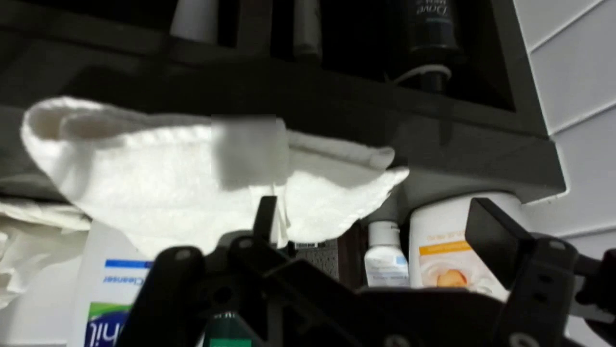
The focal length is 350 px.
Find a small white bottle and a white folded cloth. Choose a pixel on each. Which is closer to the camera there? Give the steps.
Small white bottle: at (385, 260), depth: about 32.2 cm
White folded cloth: at (163, 179), depth: about 16.4 cm
Depths: 16.4 < 32.2
Closer: white folded cloth
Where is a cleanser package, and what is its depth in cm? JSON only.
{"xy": [113, 288], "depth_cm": 26.8}
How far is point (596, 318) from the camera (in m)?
0.11
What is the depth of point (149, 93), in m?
0.17
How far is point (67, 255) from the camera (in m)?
0.29
